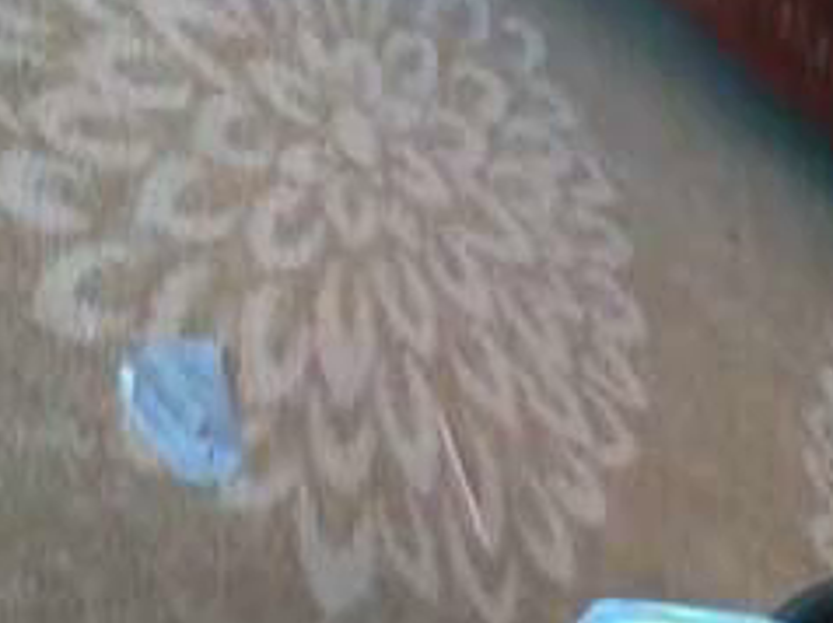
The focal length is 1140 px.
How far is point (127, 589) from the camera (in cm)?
45.5
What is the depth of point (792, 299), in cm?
90.9
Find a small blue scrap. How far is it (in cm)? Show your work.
Location: (180, 404)
Edge pixels: (129, 424), (232, 404)
Size in the image = √((232 - 129)² + (424 - 404)²) = 105 px
Real size ≈ 4.7 cm
Distance = focal length · real size / size in the image = 1140 · 4.7 / 105 = 51.0 cm
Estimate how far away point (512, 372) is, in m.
0.656
